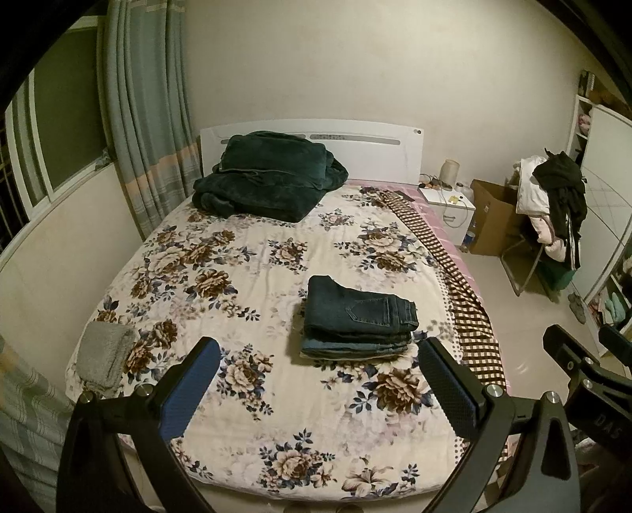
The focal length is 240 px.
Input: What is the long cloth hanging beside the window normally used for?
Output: Blocking light and giving privacy
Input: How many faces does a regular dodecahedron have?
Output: Twelve faces
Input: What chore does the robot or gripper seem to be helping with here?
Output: Folding and tidying clothes
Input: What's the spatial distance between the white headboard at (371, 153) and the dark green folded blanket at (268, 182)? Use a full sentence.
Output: The straight-line distance between the white headboard at (371, 153) and the dark green folded blanket at (268, 182) is 87.0 cm.
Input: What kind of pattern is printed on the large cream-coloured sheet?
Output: Floral
